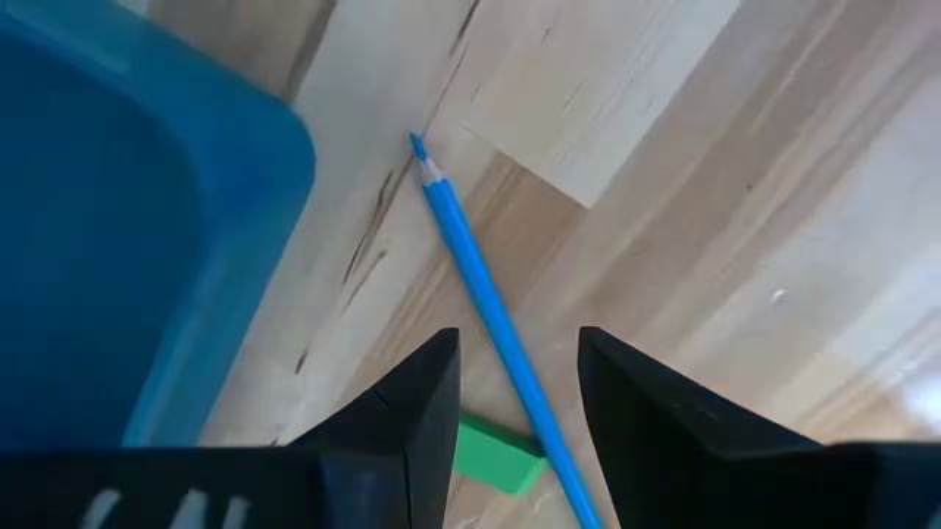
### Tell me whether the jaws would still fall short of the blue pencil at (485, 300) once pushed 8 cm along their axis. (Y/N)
N

